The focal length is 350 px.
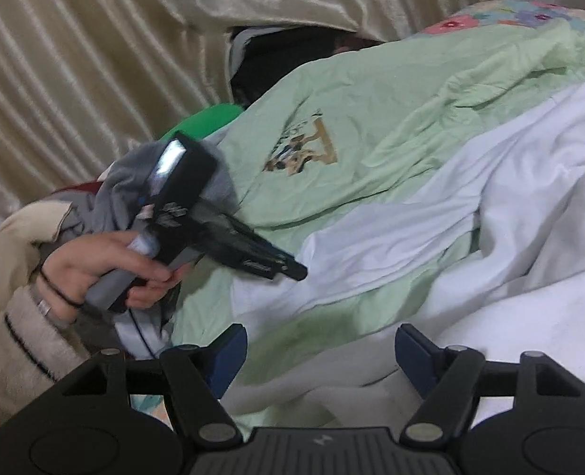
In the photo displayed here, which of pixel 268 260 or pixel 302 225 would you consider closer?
pixel 268 260

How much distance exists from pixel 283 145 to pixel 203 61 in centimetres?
50.0

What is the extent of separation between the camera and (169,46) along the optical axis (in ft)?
2.77

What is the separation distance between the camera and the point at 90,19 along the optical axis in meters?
0.73

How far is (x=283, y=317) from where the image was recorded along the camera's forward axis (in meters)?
0.36

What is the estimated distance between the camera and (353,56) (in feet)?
2.22

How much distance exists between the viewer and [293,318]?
0.35 m

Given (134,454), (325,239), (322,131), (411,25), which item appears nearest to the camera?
(134,454)

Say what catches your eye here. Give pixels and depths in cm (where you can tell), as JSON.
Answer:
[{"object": "cream ribbed curtain", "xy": [129, 15], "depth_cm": 75.8}, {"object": "flowered cover", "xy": [508, 15], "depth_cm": 65.9}, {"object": "green cloth", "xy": [390, 109], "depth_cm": 52.5}, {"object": "white garment", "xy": [578, 228]}]

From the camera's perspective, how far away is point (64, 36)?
0.72m

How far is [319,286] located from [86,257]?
0.773 ft

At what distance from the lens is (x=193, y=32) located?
0.85 meters

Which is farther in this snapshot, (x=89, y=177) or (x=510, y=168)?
(x=89, y=177)

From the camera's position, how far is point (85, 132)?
890 mm

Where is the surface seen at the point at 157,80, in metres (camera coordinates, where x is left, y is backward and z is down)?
(0.392, -0.885, -0.447)

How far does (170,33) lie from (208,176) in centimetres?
81.4

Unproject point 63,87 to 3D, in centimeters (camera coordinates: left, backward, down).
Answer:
(67.5, -79.9, -43.4)

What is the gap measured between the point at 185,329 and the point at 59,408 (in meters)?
0.39
